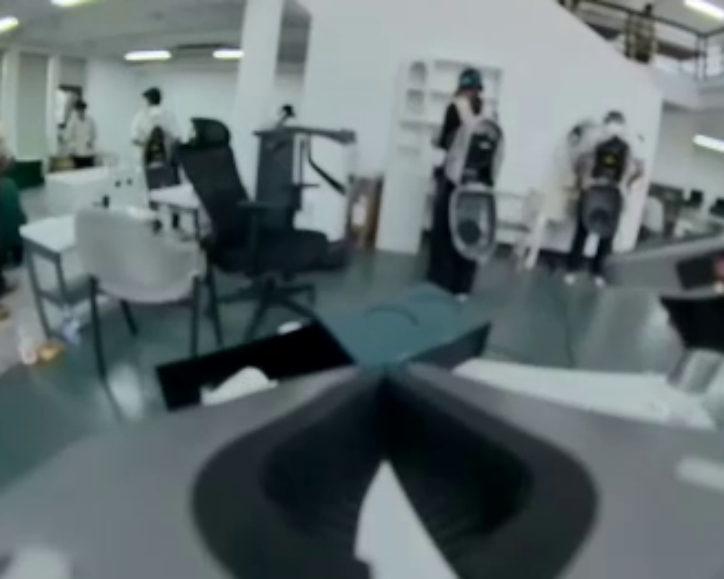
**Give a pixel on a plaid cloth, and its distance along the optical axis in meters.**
not in frame

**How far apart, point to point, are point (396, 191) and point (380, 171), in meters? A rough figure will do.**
~0.5m

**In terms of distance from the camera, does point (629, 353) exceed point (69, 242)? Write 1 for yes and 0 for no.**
1

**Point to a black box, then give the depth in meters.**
(300, 351), 0.5m

